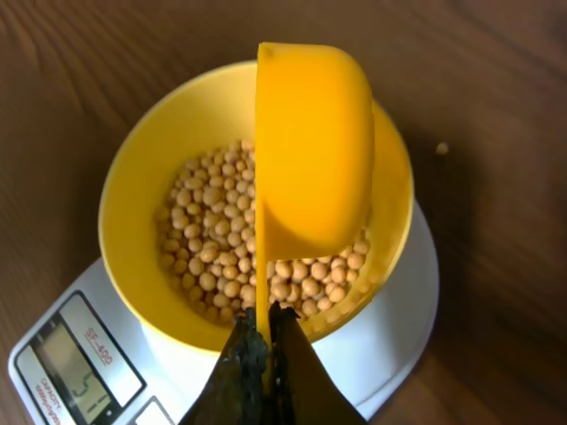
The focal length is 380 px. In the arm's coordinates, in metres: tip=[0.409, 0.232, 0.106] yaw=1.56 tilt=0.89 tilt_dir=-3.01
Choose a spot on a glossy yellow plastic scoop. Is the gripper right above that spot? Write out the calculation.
Glossy yellow plastic scoop: at (312, 142)
Going straight down, the gripper lands at: (294, 373)
Error right in the picture ~ 0.019 m
Error up in the picture ~ 0.043 m
Picture right, in the arm's axes = (cos(yaw), sin(yaw)) = (cos(1.56), sin(1.56)) = (0.011, 1.000)
Picture up, in the arm's axes = (-sin(yaw), cos(yaw)) = (-1.000, 0.011)
Move = error right * picture right + error up * picture up = 0.019 * (0.011, 1.000) + 0.043 * (-1.000, 0.011) = (-0.043, 0.019) m
New position = tip + move = (0.409, 0.232) + (-0.043, 0.019) = (0.366, 0.251) m
Length of the move = sqrt((-0.043)**2 + 0.019**2) = 0.047 m
Lined up (within 0.02 m)? 0.047 >= 0.02, so no
